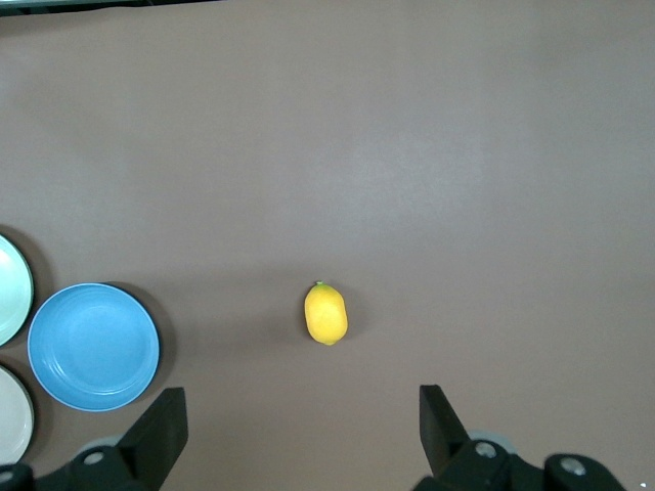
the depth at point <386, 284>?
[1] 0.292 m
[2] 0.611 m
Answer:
[2]
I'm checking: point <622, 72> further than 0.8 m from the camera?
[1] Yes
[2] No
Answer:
[2]
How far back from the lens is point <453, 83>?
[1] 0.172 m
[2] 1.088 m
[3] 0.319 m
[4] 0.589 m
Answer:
[4]
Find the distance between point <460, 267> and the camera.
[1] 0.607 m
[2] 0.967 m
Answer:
[1]
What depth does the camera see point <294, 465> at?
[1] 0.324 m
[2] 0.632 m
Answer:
[2]
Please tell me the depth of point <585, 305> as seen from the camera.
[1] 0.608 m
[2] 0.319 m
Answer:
[1]
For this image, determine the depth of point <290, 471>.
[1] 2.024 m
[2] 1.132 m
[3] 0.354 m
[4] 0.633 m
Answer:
[4]
